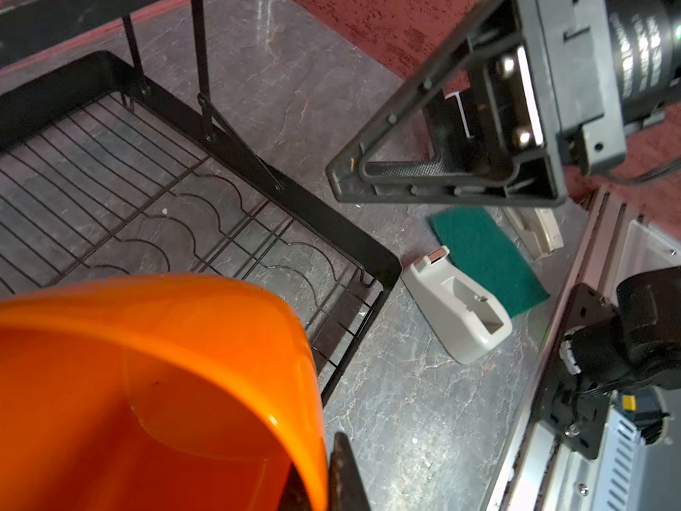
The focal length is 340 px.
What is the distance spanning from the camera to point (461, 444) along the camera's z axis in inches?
13.46

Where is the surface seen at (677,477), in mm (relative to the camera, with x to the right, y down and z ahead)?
(359, 222, 384)

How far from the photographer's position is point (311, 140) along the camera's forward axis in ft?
1.58

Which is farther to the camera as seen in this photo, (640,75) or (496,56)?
(640,75)

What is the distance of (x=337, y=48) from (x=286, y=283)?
1.437 feet

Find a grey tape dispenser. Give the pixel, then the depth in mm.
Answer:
(454, 305), 363 mm

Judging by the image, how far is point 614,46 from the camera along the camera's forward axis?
134 millimetres

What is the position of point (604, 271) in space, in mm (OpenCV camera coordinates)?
(372, 21, 506)

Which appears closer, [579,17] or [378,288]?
[579,17]

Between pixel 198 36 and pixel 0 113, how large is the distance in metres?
0.22

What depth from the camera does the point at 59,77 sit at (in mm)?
341

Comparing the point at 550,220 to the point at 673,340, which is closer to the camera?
the point at 673,340

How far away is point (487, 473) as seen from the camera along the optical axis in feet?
1.10

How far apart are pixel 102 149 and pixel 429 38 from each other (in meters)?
0.54

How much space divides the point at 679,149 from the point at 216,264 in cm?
64.4

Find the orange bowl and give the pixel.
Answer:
(77, 404)

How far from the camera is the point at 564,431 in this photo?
0.37m

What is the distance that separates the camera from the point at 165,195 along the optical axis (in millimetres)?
360

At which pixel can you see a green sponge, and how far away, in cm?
[486,258], 45.1 cm

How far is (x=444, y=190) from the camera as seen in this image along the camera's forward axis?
0.427 feet
